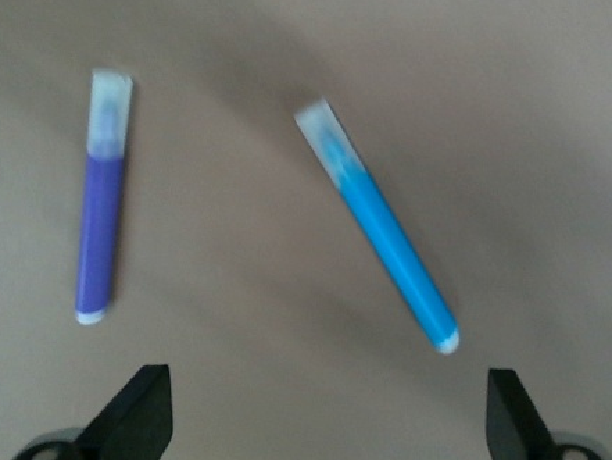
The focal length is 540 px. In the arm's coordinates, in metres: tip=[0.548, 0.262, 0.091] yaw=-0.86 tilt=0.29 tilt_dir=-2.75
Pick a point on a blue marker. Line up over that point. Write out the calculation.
Blue marker: pixel (382, 232)
Spot straight below the gripper: (364, 235)
Error right in the picture: about 0.009 m
Error up in the picture: about 0.007 m
Picture right, in the arm's axes = (cos(yaw), sin(yaw)) = (cos(-0.86), sin(-0.86)) = (0.652, -0.758)
Picture up, in the arm's axes = (-sin(yaw), cos(yaw)) = (0.758, 0.652)
Move = error right * picture right + error up * picture up = 0.009 * (0.652, -0.758) + 0.007 * (0.758, 0.652) = (0.011, -0.002) m
Target = tip + move = (0.548, 0.262) + (0.011, -0.002) = (0.559, 0.260) m
Distance to move = sqrt(0.011^2 + (-0.002)^2) = 0.011 m
Lined up to begin with (within 0.02 m)? 0.011 < 0.02, so yes
